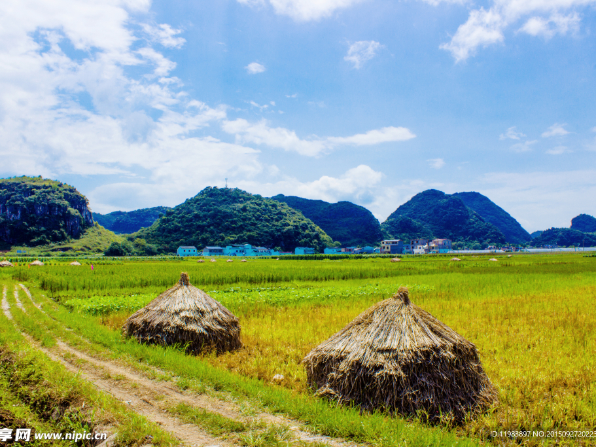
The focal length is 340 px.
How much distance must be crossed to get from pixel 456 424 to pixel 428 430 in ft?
2.42

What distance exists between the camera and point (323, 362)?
577 cm

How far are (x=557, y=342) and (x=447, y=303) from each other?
21.3 feet

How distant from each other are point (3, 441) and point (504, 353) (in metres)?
9.02

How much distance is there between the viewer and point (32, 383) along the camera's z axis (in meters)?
5.97

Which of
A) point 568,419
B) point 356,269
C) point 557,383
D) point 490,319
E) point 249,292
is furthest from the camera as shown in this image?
point 356,269

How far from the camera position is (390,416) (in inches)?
191

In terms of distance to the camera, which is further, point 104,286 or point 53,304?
point 104,286

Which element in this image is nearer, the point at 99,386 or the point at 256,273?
the point at 99,386

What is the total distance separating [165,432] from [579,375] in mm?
7251

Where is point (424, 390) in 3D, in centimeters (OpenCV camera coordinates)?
(185, 244, 495)

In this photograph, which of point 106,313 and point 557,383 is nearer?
point 557,383

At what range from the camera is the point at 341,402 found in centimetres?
527

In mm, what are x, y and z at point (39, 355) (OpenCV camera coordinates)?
(-5390, 2770, 7231)

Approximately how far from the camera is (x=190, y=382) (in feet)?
20.3

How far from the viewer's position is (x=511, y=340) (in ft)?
29.0

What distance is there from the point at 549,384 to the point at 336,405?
402 centimetres

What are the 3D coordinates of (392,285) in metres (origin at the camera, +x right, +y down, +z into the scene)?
(6.14, 4.05, 22.00)

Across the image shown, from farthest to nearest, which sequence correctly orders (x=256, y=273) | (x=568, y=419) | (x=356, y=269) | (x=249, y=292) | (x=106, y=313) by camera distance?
(x=356, y=269)
(x=256, y=273)
(x=249, y=292)
(x=106, y=313)
(x=568, y=419)

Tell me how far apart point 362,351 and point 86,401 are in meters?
4.26

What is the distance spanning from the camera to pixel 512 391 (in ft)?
18.8

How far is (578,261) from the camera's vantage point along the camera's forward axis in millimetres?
46417

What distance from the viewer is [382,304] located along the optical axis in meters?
5.90
